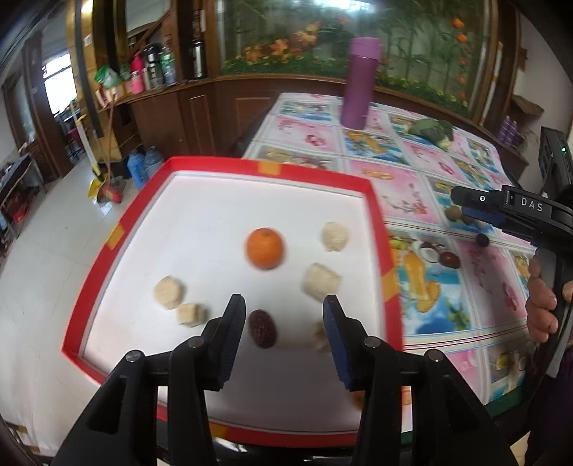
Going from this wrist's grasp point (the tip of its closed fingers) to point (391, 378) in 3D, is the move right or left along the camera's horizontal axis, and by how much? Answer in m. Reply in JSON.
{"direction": "right", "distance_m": 0.035}

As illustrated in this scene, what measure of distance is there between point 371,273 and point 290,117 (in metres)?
0.402

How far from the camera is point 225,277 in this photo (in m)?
0.183

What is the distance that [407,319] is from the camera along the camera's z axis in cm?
17.2

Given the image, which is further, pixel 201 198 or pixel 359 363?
pixel 201 198

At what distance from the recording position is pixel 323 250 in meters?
0.211

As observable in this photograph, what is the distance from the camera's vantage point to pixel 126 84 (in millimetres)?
1010

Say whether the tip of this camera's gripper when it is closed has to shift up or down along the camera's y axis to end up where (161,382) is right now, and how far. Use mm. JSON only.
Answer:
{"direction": "down", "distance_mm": 19}

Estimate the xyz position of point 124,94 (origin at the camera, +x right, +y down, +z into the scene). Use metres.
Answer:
(-1.225, -1.137, 1.061)

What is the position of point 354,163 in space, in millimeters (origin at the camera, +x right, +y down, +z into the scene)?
(114, -128, 331)

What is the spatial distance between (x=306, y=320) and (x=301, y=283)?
3.4cm

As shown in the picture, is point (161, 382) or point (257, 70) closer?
point (161, 382)

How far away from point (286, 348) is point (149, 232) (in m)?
0.181

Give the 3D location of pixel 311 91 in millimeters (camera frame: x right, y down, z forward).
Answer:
(161, -897, 1087)

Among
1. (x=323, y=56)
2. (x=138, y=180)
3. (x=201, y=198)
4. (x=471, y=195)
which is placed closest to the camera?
(x=471, y=195)

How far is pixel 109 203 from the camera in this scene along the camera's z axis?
1.448 m

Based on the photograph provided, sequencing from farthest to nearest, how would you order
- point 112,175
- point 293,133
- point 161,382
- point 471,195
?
point 112,175 → point 293,133 → point 471,195 → point 161,382

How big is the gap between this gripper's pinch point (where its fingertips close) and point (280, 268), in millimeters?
65

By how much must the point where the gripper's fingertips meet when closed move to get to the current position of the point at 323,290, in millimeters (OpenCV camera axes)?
(30, 1, 32)

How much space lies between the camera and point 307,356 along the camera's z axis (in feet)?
0.488

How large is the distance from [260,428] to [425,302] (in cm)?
18.5

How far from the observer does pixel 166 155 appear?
1.387 meters

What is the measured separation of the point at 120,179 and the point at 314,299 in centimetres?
209.7

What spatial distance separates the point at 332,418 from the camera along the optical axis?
11.9 centimetres

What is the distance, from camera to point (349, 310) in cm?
17.4

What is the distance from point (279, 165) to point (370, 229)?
0.426 ft
